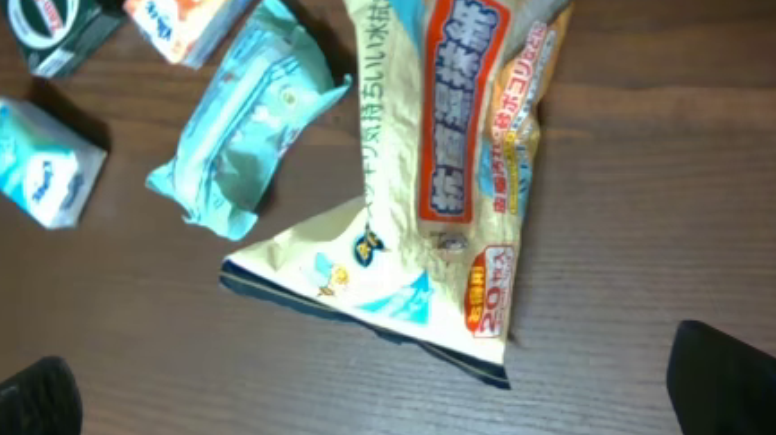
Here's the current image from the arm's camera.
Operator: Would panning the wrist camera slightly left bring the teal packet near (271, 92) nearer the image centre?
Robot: yes
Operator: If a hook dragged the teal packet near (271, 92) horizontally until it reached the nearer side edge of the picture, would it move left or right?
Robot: left
